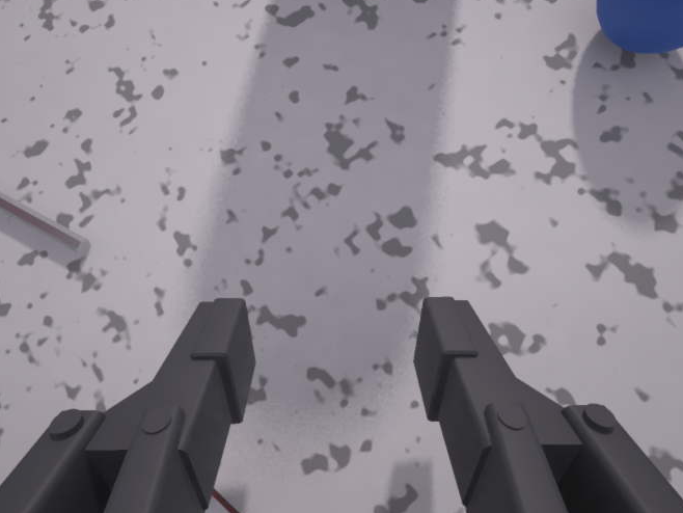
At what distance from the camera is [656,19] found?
0.11m

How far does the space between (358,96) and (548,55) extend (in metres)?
0.07

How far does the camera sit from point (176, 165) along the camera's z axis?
0.468 ft

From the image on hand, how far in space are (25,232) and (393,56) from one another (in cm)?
16.1

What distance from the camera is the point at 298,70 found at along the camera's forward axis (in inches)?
5.79

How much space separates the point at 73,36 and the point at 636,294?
24.5 centimetres

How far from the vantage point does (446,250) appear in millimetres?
129

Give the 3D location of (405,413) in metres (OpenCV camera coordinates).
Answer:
(0.021, 0.052, 0.119)

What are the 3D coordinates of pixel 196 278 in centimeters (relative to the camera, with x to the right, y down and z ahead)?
(-5.3, 0.8, 13.3)

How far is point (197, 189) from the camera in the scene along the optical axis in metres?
0.14

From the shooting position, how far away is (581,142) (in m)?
0.13

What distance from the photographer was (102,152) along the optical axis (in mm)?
146

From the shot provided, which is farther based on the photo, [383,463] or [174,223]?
[174,223]

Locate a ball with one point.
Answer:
[655, 11]

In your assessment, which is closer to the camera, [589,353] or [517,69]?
[589,353]

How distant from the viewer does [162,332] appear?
0.13 meters

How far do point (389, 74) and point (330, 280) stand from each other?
0.280 feet
